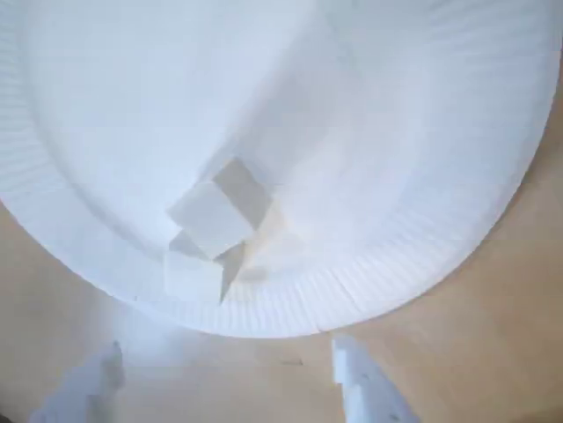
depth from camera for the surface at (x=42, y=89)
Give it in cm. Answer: The surface at (x=42, y=89) sits about 11.0 centimeters away.
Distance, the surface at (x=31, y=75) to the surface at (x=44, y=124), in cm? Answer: About 1.7 centimeters, straight-line.
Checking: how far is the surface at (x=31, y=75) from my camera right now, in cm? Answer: 10.8 centimeters from the camera.
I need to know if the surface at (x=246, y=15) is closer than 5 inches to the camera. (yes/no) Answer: Yes
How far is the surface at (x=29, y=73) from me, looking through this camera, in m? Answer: Its depth is about 0.107 meters.
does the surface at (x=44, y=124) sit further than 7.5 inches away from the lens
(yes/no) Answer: No
